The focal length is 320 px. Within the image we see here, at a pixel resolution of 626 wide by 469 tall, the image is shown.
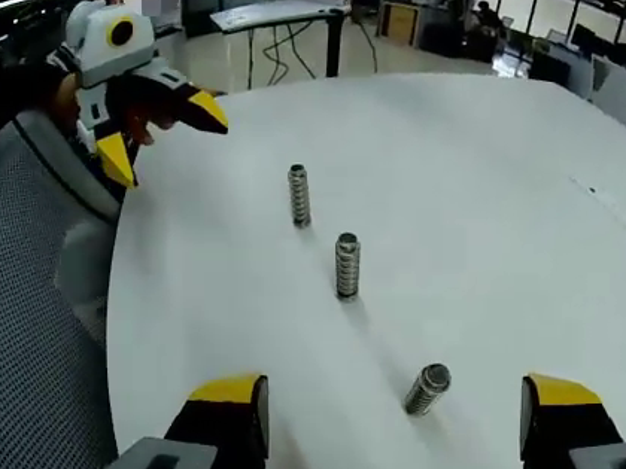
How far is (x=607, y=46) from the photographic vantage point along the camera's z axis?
2230mm

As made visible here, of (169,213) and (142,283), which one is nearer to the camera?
(142,283)

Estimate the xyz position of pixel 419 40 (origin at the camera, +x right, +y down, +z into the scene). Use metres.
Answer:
(1.435, -2.958, 3.933)

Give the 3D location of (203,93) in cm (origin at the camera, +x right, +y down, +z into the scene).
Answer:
(-9.8, -11.7, 23.8)

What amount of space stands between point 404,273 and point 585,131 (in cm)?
63.2

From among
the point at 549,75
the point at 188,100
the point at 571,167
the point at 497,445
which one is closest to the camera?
the point at 497,445

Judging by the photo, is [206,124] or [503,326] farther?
[206,124]

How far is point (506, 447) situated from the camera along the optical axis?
13.2cm

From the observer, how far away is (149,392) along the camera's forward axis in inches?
7.16

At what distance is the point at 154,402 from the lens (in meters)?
0.176

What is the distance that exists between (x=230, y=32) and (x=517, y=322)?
2.027 feet

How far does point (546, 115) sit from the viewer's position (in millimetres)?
524

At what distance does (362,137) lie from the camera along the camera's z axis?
0.413 metres

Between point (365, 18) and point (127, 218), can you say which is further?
point (365, 18)

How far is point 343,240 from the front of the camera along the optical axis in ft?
0.634

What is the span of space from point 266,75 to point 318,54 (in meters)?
0.721

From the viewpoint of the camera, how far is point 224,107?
52.6 cm

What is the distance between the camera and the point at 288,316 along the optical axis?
0.728 ft

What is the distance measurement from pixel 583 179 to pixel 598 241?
6.20 inches

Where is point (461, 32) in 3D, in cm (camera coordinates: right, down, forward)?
(199.5, -306.9, 360.9)

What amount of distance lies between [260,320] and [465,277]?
0.542 ft

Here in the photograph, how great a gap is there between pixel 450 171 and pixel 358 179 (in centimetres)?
11.5

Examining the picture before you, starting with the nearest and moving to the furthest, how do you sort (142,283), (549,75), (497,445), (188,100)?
(497,445), (188,100), (142,283), (549,75)
